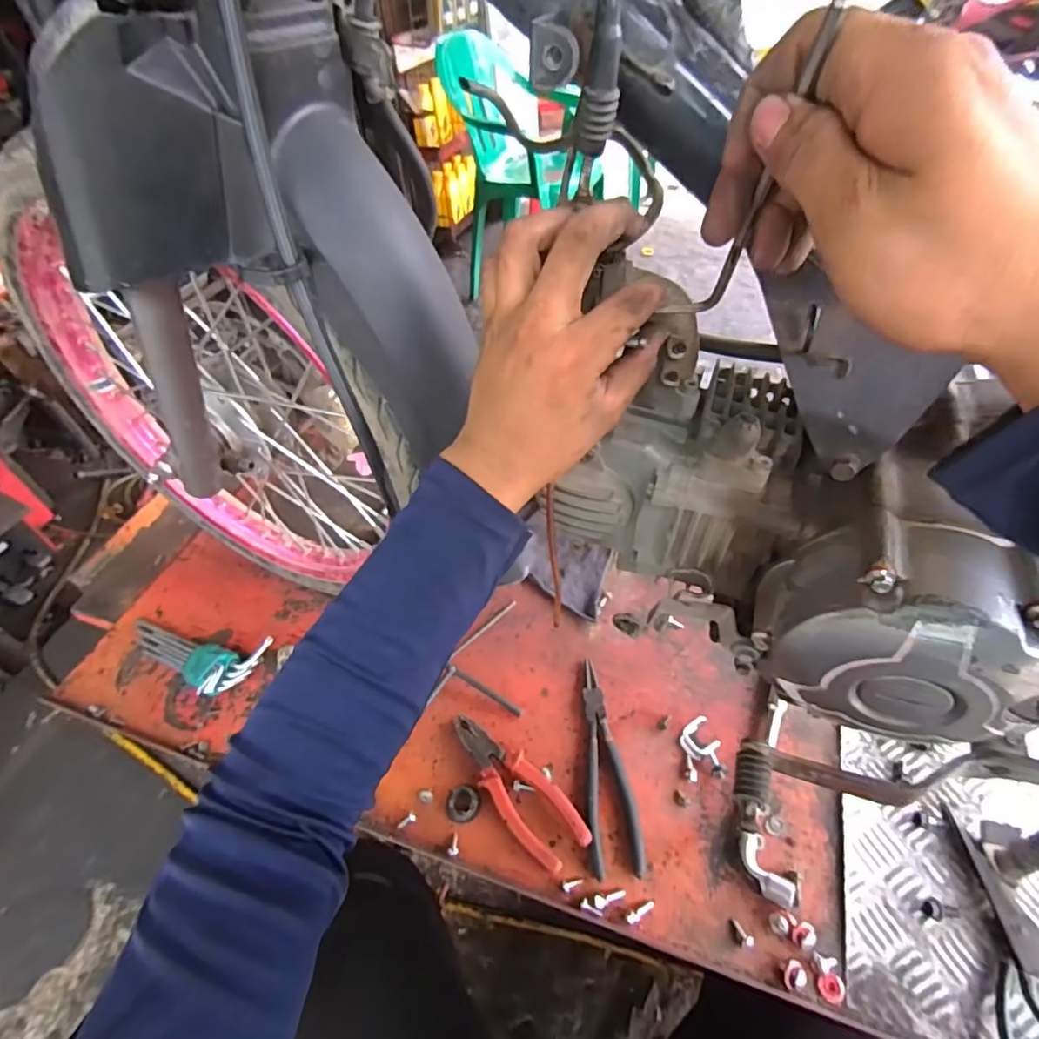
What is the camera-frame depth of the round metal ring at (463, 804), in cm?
55.9
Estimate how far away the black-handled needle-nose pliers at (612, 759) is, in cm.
57.6
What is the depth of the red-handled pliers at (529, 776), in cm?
56.2
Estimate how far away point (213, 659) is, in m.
0.673
